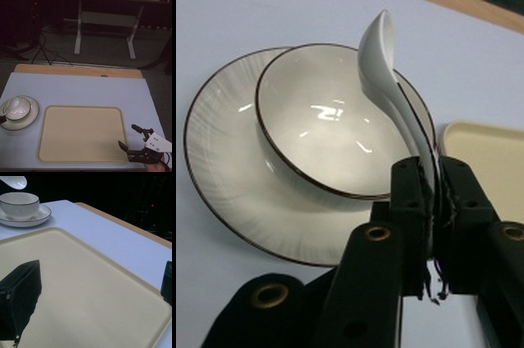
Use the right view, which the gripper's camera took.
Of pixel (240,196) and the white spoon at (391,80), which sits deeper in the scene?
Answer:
pixel (240,196)
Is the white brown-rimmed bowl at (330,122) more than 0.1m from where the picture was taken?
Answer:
yep
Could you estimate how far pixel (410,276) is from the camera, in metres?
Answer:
0.078m
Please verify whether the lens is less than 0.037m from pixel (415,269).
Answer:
nope
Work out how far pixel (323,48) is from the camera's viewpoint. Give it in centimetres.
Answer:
21.1cm
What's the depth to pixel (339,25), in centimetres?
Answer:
34.0cm
